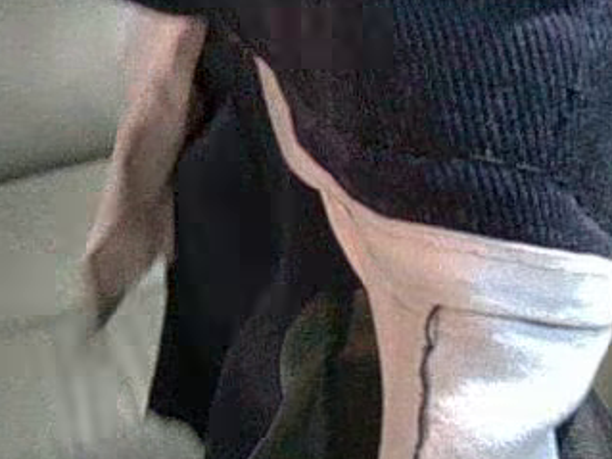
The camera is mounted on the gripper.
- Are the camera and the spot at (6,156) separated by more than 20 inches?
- yes
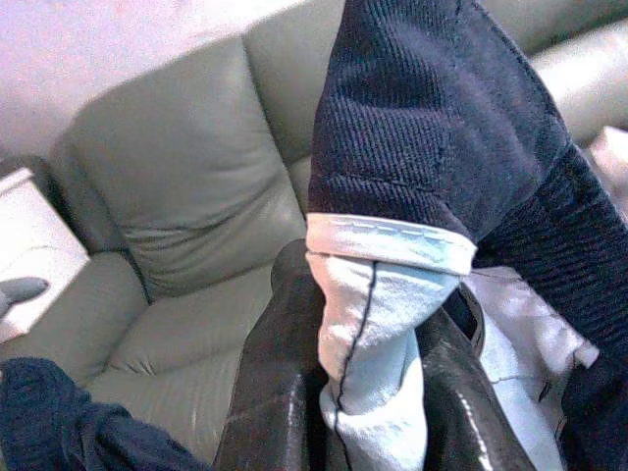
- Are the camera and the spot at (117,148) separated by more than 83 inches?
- no
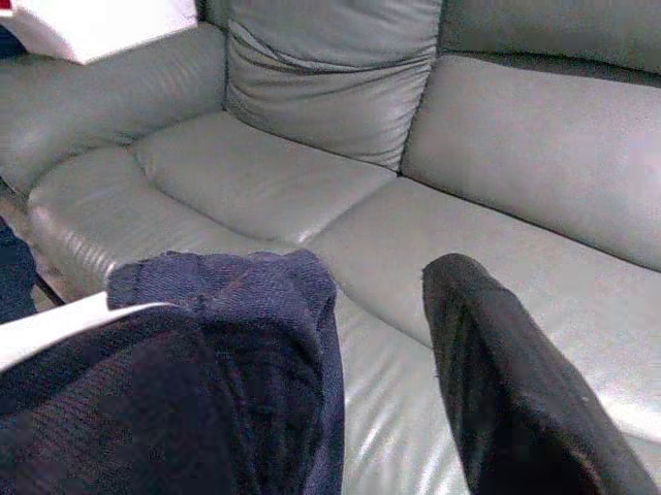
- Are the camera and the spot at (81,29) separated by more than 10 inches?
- yes
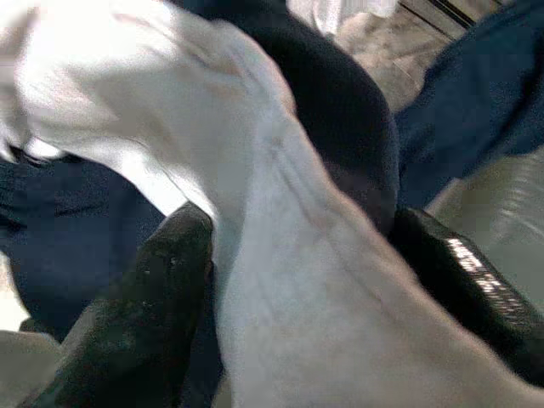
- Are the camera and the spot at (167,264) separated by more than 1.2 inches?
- yes
